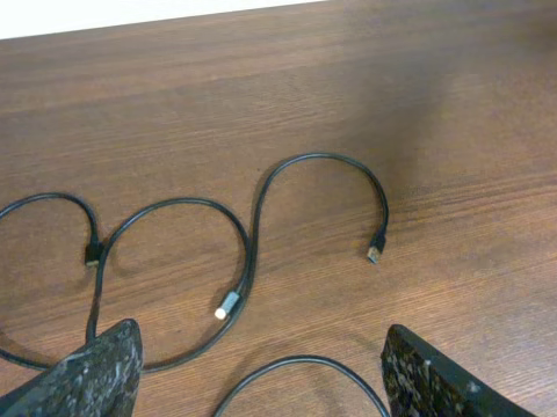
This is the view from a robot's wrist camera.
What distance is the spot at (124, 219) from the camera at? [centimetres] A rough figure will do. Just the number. 38
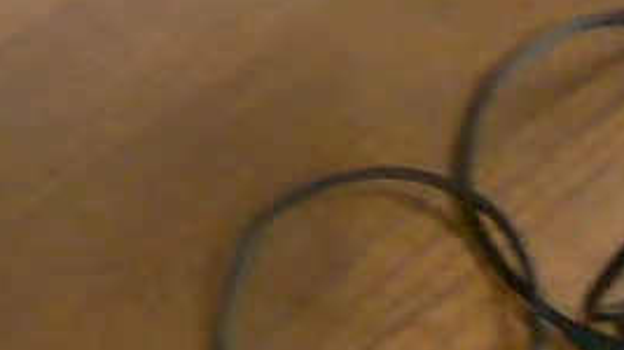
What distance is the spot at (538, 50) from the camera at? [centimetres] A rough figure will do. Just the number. 42
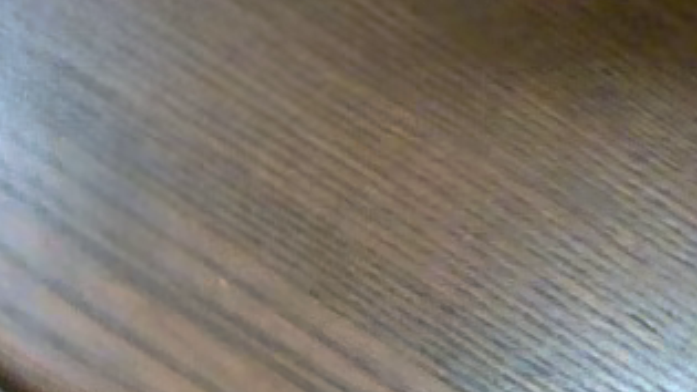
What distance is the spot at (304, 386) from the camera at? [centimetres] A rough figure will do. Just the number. 13
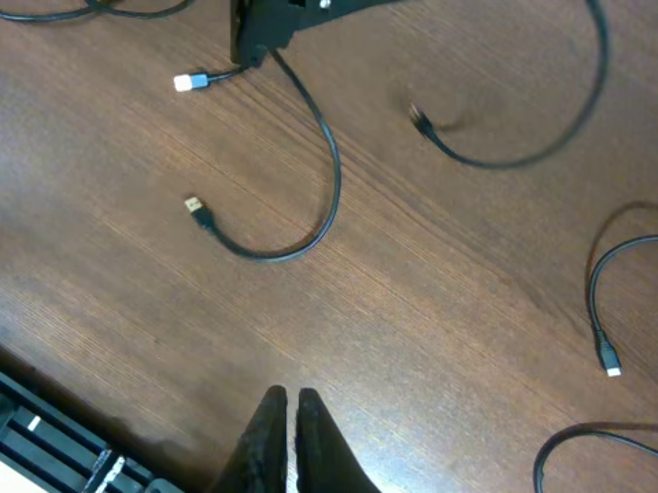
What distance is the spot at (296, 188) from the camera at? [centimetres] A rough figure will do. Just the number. 44
